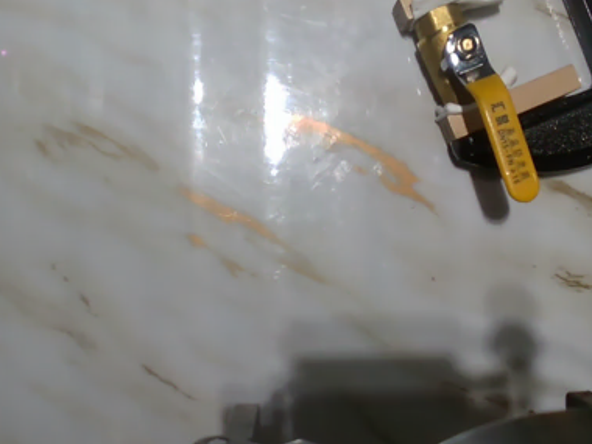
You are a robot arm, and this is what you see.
Q: From the viewpoint of this shot, is the spot at (2, 52) under 0.2 m away? Answer yes or no.
A: no
Q: depth from camera for the spot at (457, 290)
Report lengths in meters. Just the number.
A: 0.428
Q: What's the distance between the spot at (2, 52) and the spot at (457, 290)? Report lengths in meters. Just the number.
A: 0.309
Q: From this vantage point, how far off is the spot at (360, 153)? Report lengths in meters. Just the number.
A: 0.428
Q: Looking at this photo, what's the depth of the spot at (457, 430)? Report lengths in meters. Just the number.
A: 0.426
Q: What's the depth of the spot at (56, 329) in this frame? Report lengths in meters. Just the number.
A: 0.423
Q: how far away is the spot at (142, 173) from the camera in this shot
Report lengths in meters. Just the number.
A: 0.426
